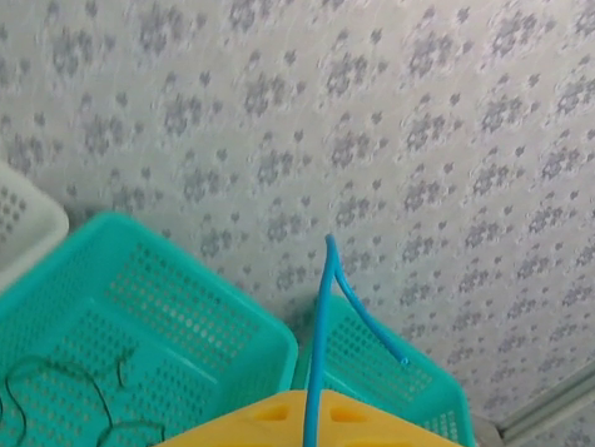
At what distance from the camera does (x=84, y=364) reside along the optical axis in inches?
19.50

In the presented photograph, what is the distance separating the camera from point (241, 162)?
553mm

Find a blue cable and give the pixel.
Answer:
(320, 347)

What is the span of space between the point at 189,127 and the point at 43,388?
0.958ft

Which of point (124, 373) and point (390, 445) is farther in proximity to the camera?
point (124, 373)

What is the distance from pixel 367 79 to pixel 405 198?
164 mm

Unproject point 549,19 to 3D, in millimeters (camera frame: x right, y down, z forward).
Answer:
(253, -205, 492)

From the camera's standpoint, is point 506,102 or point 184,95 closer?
point 184,95

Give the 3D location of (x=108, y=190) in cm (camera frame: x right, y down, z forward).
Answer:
(-21.4, -3.7, 55.7)

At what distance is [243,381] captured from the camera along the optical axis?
55.8cm

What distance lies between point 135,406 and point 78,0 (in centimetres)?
39.0

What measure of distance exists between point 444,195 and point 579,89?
0.187m

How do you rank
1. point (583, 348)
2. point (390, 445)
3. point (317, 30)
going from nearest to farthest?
point (390, 445) < point (317, 30) < point (583, 348)

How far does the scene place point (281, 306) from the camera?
69.6cm

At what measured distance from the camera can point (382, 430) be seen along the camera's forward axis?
7.2cm

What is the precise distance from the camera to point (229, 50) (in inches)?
18.89

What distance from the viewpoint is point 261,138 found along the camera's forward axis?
539 mm

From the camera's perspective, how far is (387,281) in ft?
2.260
